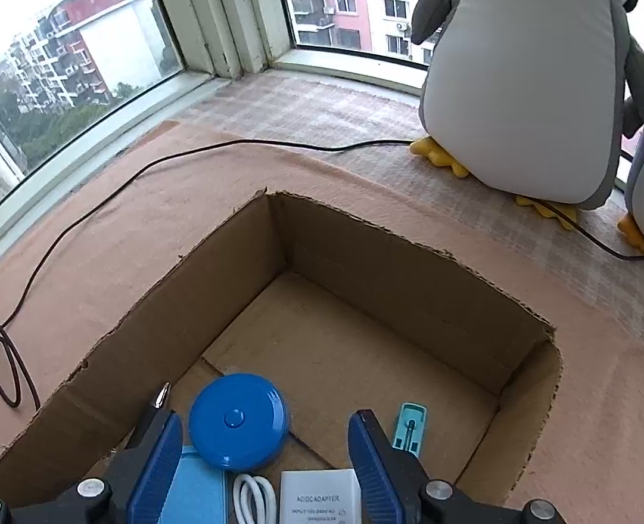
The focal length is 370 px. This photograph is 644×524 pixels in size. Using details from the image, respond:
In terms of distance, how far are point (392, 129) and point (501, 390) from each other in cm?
26.9

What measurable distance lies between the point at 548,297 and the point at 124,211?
0.356 m

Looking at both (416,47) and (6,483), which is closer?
(6,483)

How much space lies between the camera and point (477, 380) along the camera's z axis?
0.176 m

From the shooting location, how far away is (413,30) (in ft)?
0.873

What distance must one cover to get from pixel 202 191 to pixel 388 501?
292 millimetres

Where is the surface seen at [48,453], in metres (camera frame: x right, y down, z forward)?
(-0.137, 0.094, 0.128)

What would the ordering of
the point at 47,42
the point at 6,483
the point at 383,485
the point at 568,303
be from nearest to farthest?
the point at 383,485
the point at 6,483
the point at 568,303
the point at 47,42

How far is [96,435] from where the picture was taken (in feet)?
0.505

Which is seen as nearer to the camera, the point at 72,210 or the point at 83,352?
the point at 83,352

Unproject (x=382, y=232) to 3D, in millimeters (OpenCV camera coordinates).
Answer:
(28, -14, 169)

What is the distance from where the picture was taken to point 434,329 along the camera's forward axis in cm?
18.0

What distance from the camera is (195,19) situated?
406 millimetres

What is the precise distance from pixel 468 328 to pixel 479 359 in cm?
2.0

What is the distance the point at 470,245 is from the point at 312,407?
155mm

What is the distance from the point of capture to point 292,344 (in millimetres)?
200

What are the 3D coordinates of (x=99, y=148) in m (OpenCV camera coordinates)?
(-0.268, -0.154, 0.384)

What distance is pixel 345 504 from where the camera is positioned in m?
0.124

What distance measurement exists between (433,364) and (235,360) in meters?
0.110

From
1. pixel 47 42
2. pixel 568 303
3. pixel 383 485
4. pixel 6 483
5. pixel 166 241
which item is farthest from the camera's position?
pixel 47 42

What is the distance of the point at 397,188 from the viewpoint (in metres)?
0.289

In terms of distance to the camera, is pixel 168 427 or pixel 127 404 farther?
pixel 127 404

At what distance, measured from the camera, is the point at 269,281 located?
0.228 meters
